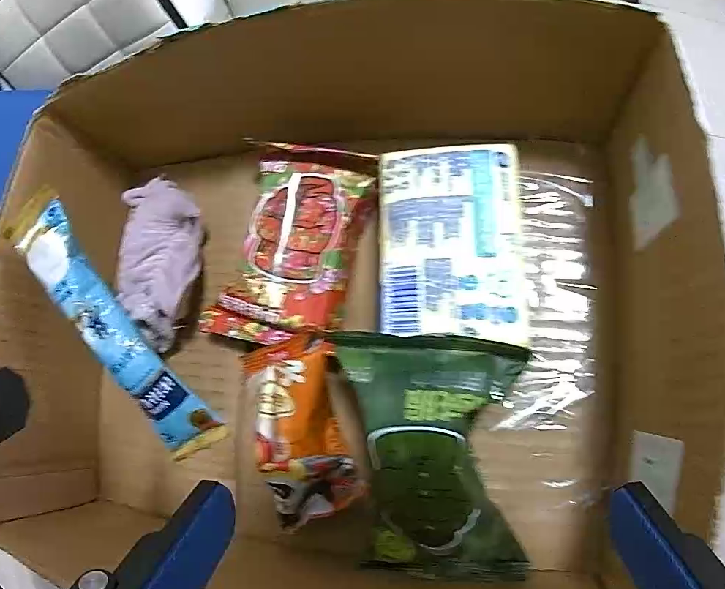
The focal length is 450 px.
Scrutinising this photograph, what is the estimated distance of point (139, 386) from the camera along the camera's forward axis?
0.673 feet

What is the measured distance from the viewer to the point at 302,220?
0.720 feet

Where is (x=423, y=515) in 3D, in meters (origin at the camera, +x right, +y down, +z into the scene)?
(0.022, 0.084, 0.156)

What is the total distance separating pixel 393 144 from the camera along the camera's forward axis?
0.811 feet

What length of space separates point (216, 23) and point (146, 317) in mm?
145

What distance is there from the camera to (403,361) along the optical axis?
0.17 metres

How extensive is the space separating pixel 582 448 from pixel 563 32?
0.19 m

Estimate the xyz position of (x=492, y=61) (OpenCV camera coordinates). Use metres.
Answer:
(0.054, -0.107, 0.178)

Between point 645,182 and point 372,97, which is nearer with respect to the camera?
point 645,182

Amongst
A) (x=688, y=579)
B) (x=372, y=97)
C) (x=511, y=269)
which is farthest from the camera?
(x=372, y=97)

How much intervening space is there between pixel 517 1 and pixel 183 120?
0.614 ft

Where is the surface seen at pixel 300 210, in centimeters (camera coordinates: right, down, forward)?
(-3.1, -4.2, 22.0)

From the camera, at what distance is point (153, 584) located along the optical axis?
6.6cm

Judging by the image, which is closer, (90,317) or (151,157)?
(90,317)

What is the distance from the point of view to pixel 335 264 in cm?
21.6

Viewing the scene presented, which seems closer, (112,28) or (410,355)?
(410,355)

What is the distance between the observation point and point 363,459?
21.4 centimetres

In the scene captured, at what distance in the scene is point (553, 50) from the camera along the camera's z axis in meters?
0.16

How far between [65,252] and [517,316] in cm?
20.6

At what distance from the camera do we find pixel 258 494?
220 millimetres

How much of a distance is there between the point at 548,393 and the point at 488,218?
3.47 inches

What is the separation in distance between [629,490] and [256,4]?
0.90 m

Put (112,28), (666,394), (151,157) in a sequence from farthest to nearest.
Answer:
(112,28)
(151,157)
(666,394)
